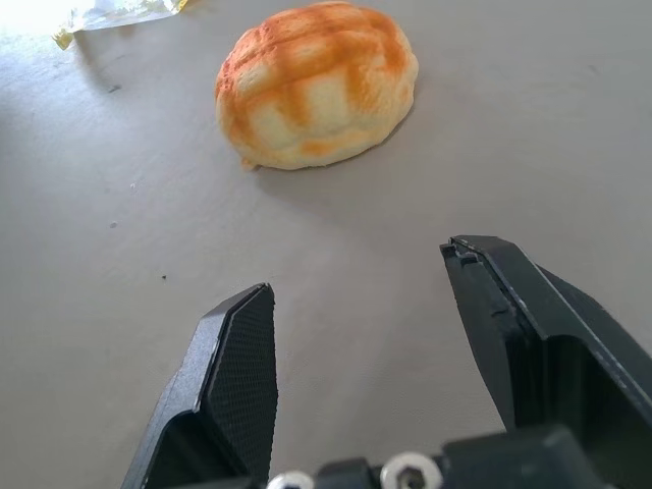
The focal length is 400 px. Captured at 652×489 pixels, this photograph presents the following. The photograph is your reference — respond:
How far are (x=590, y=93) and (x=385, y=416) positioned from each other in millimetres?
165

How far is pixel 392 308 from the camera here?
135 millimetres

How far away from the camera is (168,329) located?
0.152m

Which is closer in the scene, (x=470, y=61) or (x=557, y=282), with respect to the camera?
(x=557, y=282)

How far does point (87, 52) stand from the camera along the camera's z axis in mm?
265

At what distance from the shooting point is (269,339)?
100 millimetres

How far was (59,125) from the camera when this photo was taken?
23.0cm

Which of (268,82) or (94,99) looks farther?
(94,99)

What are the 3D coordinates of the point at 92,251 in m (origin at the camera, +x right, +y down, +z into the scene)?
(-0.103, 0.003, 0.180)

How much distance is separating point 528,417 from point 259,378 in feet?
0.169

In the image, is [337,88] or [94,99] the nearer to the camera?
[337,88]

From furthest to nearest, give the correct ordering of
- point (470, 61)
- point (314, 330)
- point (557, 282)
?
point (470, 61), point (314, 330), point (557, 282)

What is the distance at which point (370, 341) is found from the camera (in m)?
0.129

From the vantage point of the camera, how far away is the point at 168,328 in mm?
152

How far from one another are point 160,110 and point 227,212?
8.9cm

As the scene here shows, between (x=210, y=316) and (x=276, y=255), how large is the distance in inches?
3.14

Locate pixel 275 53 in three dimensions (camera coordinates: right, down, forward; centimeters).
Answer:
(-1.8, -7.4, 15.6)

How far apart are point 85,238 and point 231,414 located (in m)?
0.152

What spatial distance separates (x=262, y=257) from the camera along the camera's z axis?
16.1cm

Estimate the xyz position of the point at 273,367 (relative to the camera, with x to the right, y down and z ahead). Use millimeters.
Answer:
(-12, 30, 99)

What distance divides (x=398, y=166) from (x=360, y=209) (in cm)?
2.7

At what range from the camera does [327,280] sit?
149 millimetres

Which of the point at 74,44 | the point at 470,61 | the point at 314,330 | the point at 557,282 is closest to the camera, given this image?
the point at 557,282
